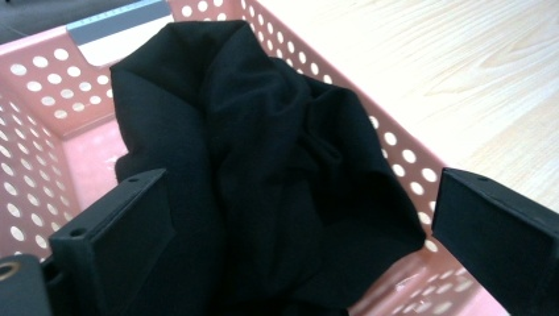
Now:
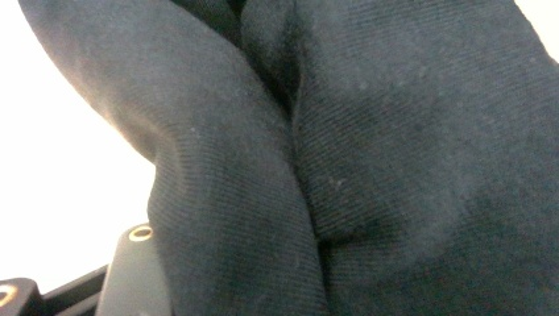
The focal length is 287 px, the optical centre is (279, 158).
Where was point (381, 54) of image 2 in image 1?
out of view
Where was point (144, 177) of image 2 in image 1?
[375, 70]
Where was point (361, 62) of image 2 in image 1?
out of view
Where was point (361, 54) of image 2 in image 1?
out of view
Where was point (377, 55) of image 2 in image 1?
out of view
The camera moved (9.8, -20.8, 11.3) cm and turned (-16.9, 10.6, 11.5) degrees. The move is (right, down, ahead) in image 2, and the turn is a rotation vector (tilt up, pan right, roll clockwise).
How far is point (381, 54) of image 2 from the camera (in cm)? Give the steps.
Same point in image 1: out of view, so can't triangulate
Depth ≈ 5.7 cm
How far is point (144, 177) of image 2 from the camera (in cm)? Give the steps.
Same point in image 1: (375, 70)
Lens distortion: small
With the camera's turn undone = (375, 70) rotated by (16.9, -10.6, -11.5) degrees = (299, -44)
Parallax in y = -44 − 177 = -221 px
Pixels from centre = -44 − 158 = -202 px
Depth = (focal length × move down − pixels from centre × move ahead) / parallax = (287 × (-20.8) − (-202) × 11.3) / (-221) = (-5969.6 − (-2282.6)) / (-221) = -3687 / (-221) = 16.7 cm
